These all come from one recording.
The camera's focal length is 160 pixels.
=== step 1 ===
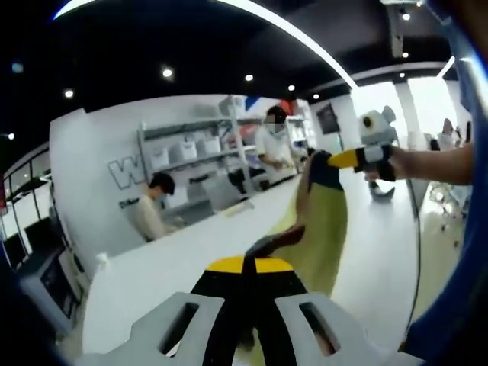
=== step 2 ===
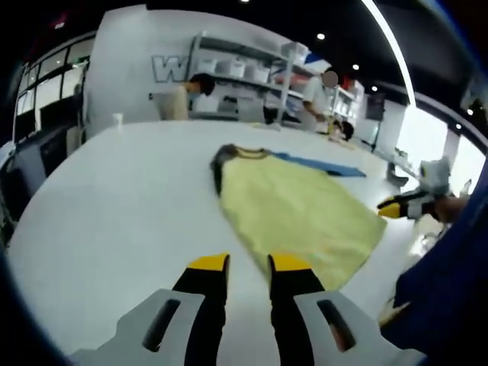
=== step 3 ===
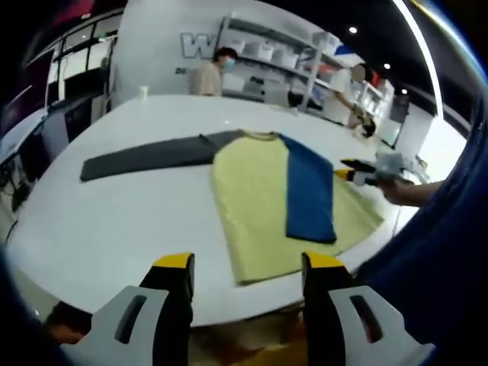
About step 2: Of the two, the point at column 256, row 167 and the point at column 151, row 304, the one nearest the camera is the point at column 151, row 304.
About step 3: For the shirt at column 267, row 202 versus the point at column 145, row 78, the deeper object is the point at column 145, row 78.
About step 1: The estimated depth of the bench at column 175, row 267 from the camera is 0.58 m.
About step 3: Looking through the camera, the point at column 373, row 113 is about 3.10 m away.
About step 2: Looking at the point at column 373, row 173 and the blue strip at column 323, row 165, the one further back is the point at column 373, row 173.
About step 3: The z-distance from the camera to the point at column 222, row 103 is 0.86 m.
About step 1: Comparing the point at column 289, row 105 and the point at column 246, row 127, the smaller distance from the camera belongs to the point at column 246, row 127.
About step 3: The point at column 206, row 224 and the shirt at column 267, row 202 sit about 0.11 m from each other.
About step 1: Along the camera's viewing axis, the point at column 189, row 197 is 2.72 m out.
